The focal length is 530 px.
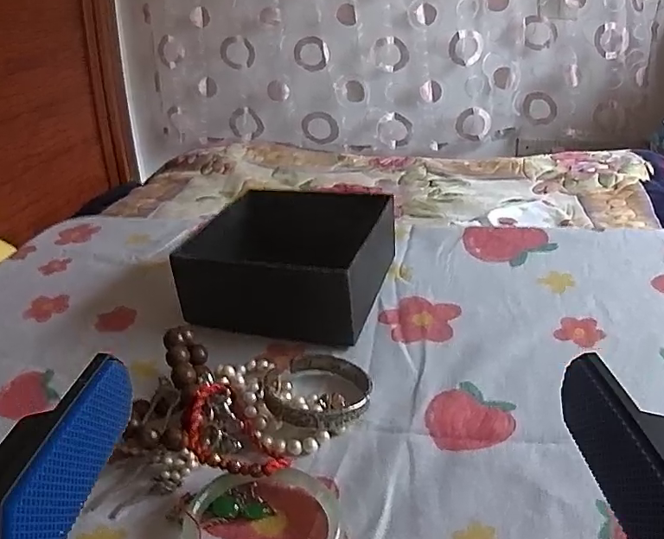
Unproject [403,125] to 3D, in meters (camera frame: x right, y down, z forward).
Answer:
(0.300, -0.603, 2.175)

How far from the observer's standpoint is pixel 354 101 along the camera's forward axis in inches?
85.01

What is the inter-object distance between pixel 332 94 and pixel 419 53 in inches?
16.05

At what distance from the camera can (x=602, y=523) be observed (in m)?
0.200

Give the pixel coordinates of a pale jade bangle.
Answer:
[266,532]

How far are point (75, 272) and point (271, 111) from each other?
1.912 metres

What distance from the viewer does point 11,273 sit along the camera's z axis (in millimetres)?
469

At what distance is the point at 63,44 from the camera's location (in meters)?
1.144

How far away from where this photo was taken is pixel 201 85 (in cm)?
223.5

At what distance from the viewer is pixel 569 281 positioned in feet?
1.251

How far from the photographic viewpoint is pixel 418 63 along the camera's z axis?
203.7 cm

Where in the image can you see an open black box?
[288, 263]

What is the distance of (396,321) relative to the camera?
1.183 ft

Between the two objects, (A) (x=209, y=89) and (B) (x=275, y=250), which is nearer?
(B) (x=275, y=250)

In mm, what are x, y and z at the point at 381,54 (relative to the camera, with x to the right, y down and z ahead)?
(202, -873, 2045)

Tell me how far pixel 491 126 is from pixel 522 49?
13.94 inches

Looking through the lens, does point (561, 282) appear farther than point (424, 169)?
No

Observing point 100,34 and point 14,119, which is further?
point 100,34

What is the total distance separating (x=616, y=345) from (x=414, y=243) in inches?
8.05
